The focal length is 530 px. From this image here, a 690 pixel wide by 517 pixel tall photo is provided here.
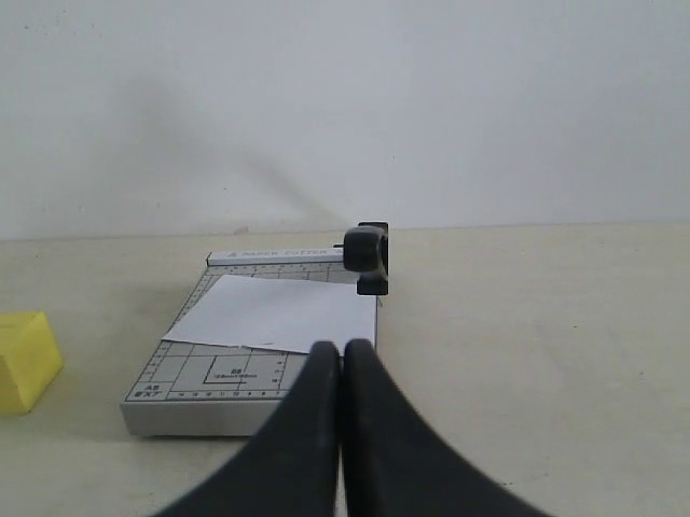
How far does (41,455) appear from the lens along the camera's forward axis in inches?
15.85

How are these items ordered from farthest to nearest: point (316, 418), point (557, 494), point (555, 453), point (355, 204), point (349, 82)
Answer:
point (355, 204)
point (349, 82)
point (555, 453)
point (557, 494)
point (316, 418)

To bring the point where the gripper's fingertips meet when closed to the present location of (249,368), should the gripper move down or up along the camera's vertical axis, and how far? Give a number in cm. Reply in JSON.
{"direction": "down", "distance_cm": 7.1}

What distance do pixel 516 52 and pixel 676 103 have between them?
0.631ft

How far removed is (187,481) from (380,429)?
34.0cm

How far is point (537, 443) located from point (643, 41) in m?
0.456

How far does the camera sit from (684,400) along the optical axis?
396 mm

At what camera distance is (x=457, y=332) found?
1.626ft

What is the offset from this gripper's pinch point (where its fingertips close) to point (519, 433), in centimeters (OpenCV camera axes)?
(12.6, 10.9, 26.2)

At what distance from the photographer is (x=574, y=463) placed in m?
0.355

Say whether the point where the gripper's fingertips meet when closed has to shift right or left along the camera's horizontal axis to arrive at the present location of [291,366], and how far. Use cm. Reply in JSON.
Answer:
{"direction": "left", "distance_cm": 3.9}

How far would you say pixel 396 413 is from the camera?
0.085 meters

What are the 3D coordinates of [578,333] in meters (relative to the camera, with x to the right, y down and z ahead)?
(0.211, 0.087, 0.480)

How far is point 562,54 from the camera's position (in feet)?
1.962

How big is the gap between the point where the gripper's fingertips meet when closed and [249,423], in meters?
0.295

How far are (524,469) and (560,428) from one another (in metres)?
0.048

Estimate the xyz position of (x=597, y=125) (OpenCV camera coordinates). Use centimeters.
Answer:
(29.9, -13.0, 63.0)

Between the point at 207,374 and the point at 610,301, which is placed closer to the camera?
the point at 207,374

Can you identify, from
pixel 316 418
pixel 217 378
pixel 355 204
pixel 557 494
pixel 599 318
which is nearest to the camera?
pixel 316 418

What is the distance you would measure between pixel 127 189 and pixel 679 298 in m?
0.668

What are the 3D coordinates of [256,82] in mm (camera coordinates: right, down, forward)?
(-106, -187, 648)

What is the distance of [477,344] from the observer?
477mm

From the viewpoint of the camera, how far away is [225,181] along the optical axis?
0.714 meters

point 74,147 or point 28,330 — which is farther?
point 74,147

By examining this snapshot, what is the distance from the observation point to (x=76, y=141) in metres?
0.709

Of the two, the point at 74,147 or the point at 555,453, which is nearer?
the point at 555,453

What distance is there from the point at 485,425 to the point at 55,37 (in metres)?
0.645
